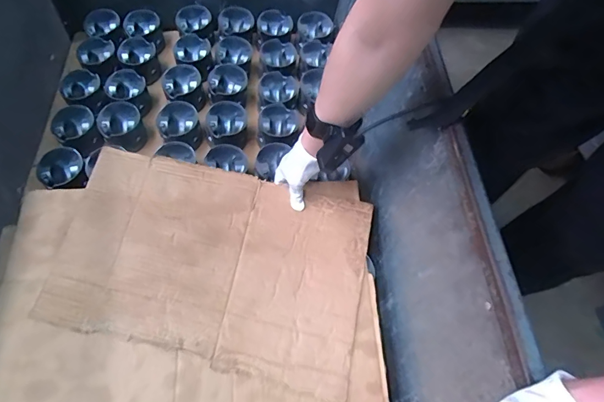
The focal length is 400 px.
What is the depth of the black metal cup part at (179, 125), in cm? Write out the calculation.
Edge pixels: (169, 102), (195, 149)
Physical span ≈ 11.7 cm
Span in pixels = √((195 − 169)² + (149 − 102)²) = 54 px
Depth = focal length × physical span ÷ span in pixels = 400 × 11.7 ÷ 54 = 86.7 cm
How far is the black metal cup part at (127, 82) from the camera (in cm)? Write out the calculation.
Edge pixels: (104, 85), (146, 85)
Physical span ≈ 9.6 cm
Span in pixels = 146 − 104 = 42 px
Depth = focal length × physical span ÷ span in pixels = 400 × 9.6 ÷ 42 = 91.4 cm
